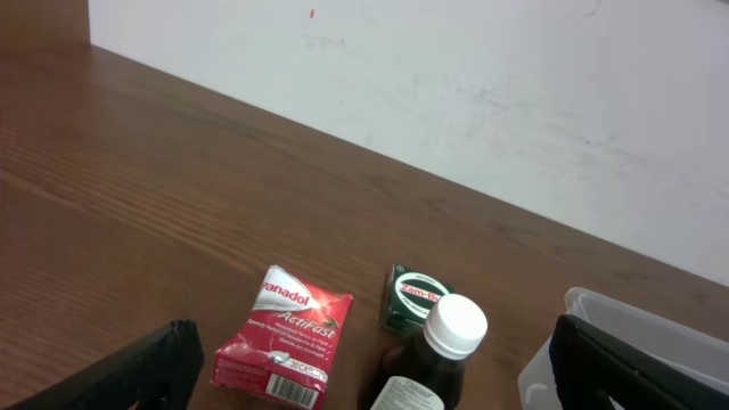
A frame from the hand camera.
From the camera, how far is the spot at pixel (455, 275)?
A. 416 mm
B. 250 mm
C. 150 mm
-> A. 416 mm
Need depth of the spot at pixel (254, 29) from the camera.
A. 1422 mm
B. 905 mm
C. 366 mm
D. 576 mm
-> D. 576 mm
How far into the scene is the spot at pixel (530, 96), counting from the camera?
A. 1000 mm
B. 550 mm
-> B. 550 mm
